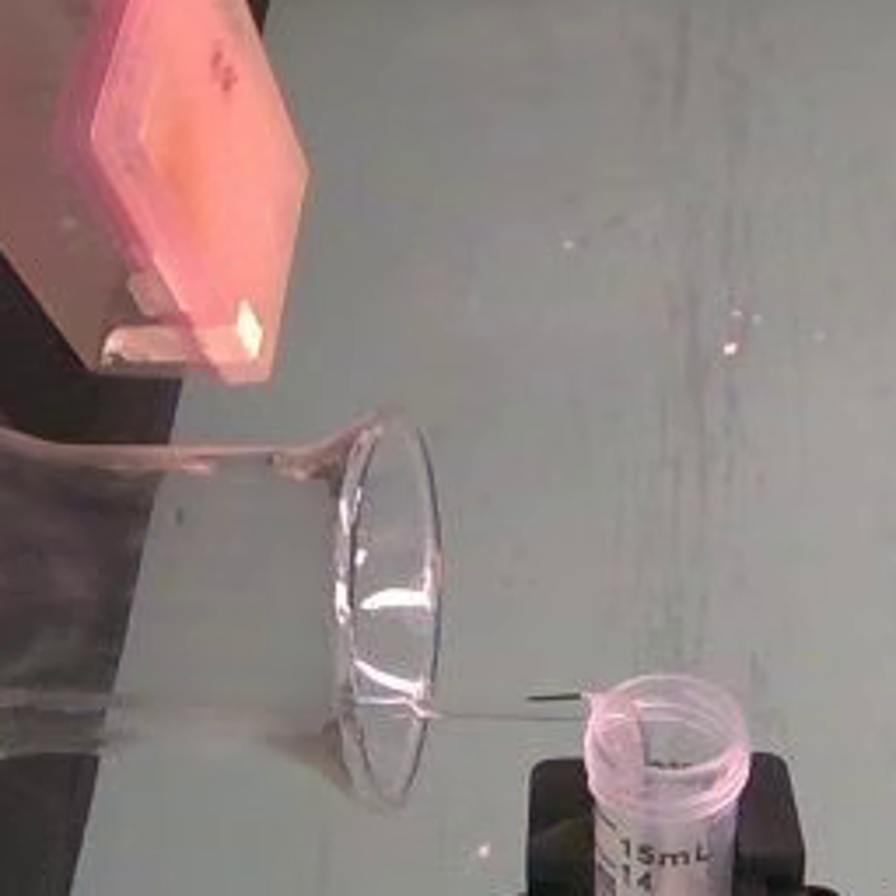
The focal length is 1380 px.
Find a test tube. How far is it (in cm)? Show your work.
Pixel: (656, 852)
Edge pixels: (596, 876), (729, 876)
Apparent size = 729 − 596 = 133 px
Real size ≈ 1.4 cm
Depth = focal length × real size ÷ apparent size = 1380 × 1.4 ÷ 133 = 14.5 cm
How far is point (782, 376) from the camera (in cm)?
86.5
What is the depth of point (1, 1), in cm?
34.4
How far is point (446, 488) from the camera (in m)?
0.843
